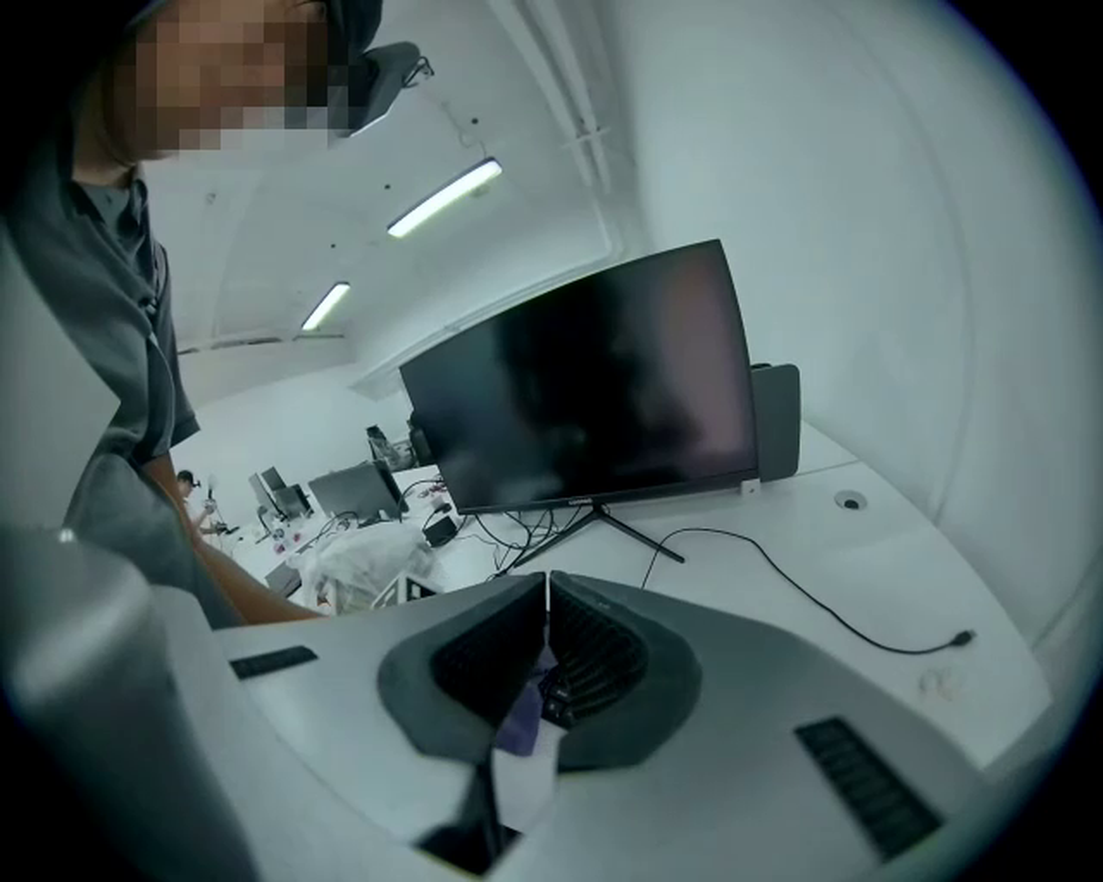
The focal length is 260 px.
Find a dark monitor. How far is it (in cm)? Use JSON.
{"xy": [586, 388], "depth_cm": 39.5}
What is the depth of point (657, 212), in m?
1.70
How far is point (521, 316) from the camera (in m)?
0.39
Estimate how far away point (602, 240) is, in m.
2.28
